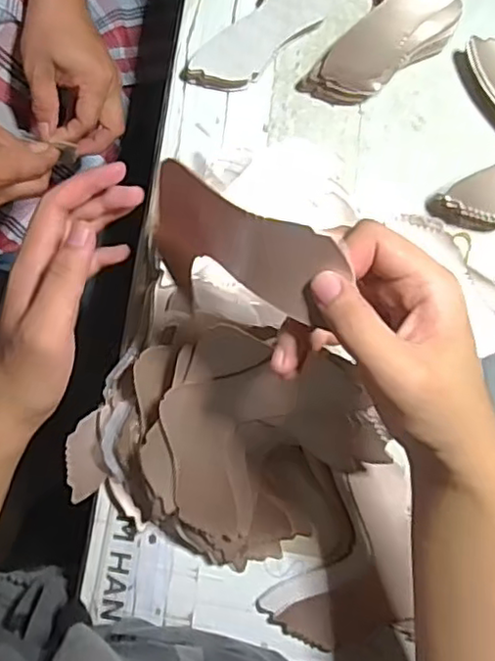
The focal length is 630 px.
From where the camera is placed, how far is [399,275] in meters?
0.311

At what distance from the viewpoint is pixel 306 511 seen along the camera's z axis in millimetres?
518

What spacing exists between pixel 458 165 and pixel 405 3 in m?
0.143

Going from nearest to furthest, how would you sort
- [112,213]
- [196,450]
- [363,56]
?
1. [112,213]
2. [196,450]
3. [363,56]

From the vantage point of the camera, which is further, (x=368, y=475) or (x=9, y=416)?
(x=368, y=475)

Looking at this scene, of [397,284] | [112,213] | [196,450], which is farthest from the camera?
[196,450]

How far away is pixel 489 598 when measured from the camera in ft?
1.105

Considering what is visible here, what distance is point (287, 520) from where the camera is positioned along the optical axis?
50.8 cm

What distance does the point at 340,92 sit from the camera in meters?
0.508

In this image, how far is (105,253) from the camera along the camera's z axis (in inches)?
16.63

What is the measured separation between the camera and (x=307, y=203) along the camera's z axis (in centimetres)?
50.4

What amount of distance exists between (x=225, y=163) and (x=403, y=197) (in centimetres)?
15.6

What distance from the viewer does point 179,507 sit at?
45.5cm

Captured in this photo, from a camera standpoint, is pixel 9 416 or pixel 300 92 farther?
pixel 300 92

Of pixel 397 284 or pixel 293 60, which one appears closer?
pixel 397 284

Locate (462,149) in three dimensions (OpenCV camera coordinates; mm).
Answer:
(183, -157, 548)

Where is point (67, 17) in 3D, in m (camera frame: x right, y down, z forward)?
(-0.153, -0.266, 0.498)

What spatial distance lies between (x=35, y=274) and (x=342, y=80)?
30.4cm

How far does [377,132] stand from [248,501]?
12.56 inches

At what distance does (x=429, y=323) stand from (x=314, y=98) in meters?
0.299

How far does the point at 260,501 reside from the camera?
49.3 cm

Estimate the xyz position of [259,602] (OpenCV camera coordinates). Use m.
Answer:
(0.007, 0.201, 0.509)

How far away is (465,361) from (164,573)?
0.301 metres
